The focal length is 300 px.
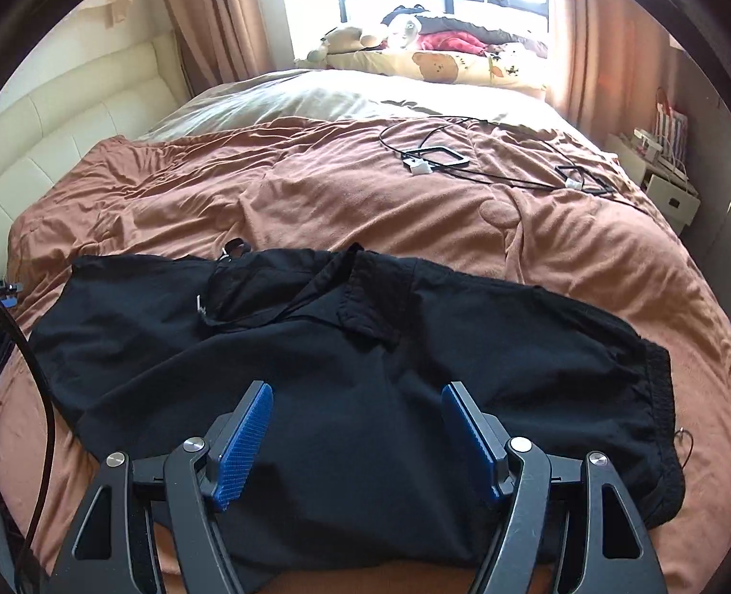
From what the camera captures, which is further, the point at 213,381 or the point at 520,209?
the point at 520,209

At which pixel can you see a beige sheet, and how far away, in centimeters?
(312, 96), 63.5 centimeters

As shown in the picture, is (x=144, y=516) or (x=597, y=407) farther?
(x=597, y=407)

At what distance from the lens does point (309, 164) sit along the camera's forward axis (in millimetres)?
404

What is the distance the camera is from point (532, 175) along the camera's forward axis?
364 mm

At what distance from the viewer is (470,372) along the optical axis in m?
0.187

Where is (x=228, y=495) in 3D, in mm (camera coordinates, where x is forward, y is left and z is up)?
(63, 37, -53)

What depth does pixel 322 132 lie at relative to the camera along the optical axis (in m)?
0.501

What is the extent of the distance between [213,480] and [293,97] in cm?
80.7

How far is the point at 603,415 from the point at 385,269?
20.4cm

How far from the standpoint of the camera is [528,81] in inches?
39.90

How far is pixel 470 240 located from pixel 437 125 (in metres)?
0.327

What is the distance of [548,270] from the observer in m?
0.261

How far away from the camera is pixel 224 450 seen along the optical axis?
7.1 cm

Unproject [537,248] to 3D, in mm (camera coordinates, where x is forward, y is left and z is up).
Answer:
(275, -177, 52)

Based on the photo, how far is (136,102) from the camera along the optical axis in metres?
0.822

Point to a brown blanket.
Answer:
(312, 196)

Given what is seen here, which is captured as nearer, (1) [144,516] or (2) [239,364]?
(1) [144,516]

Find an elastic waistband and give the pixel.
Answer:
[656,383]
